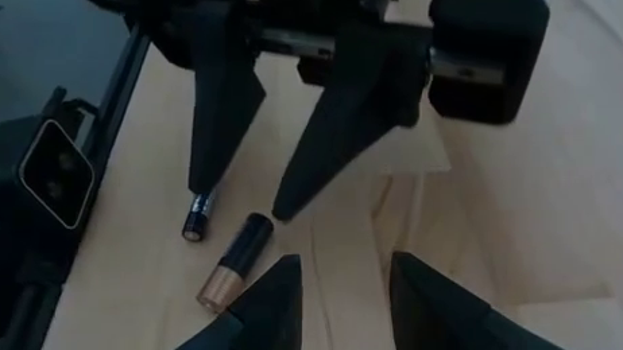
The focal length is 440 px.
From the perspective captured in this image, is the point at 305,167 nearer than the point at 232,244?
Yes

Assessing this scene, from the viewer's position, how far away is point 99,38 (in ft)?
6.222

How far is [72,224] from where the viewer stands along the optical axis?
20.6cm

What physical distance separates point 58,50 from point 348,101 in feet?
6.796

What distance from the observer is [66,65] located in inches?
69.80

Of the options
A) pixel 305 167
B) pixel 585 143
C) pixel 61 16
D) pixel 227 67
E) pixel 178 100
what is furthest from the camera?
pixel 61 16

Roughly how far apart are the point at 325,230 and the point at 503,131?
119 mm

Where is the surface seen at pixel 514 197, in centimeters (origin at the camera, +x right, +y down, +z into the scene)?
(9.9, 1.1, 21.8)

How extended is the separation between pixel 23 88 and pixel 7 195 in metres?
1.837

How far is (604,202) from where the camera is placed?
212 mm

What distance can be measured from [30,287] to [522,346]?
0.704 feet

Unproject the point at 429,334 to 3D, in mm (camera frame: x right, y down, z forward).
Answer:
(20, 28, 76)

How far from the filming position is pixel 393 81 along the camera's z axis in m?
0.175

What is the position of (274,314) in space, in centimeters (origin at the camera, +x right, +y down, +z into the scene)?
(-0.6, 2.3, 7.2)

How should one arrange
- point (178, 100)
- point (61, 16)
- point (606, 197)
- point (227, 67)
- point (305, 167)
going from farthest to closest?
point (61, 16) > point (178, 100) > point (606, 197) > point (227, 67) > point (305, 167)

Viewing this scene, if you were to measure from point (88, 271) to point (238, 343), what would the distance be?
0.173 metres

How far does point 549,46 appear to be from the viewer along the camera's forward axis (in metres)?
0.302

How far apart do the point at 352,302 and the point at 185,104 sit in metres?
0.175

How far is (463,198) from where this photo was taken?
0.220 meters

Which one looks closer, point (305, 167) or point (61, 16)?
point (305, 167)

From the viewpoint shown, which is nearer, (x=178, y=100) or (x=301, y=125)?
(x=301, y=125)

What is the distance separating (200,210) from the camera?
21.7cm

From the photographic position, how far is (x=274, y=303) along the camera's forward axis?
3.00 inches
